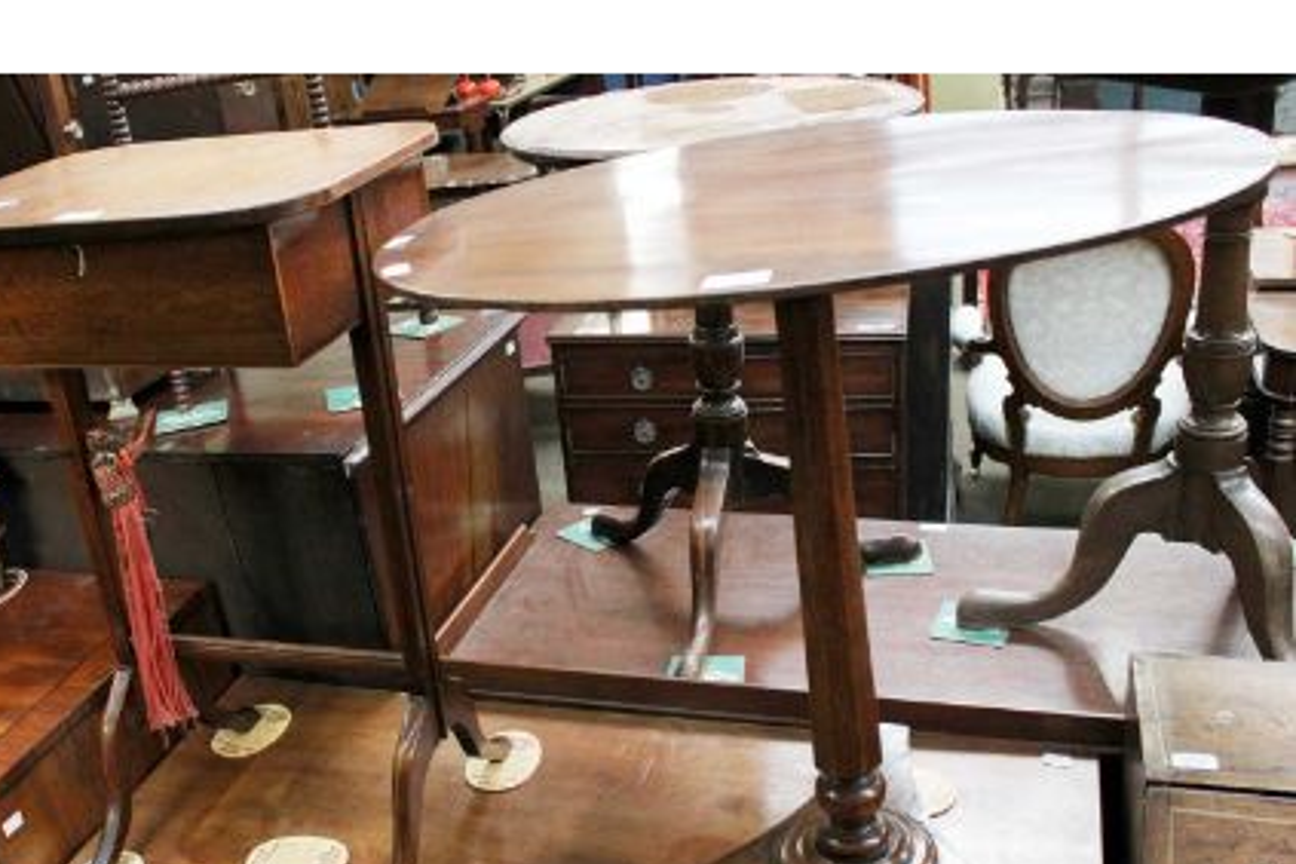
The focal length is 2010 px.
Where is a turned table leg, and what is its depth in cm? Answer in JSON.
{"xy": [847, 819], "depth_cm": 187.1}
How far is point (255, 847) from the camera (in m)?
2.185
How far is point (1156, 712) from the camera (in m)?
1.944
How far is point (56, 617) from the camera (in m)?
2.425
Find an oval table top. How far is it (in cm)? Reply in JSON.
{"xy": [825, 209], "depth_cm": 166.0}
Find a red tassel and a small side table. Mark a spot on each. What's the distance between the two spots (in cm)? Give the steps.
Red tassel: at (142, 592), depth: about 209.2 cm
Small side table: at (715, 323), depth: about 242.7 cm
Offset in the image plane: about 69.6 cm
Depth offset = 242.7 - 209.2 = 33.5 cm
Total distance = sqrt(offset in the image plane^2 + depth offset^2) = sqrt(69.6^2 + 33.5^2) = 77.2 cm
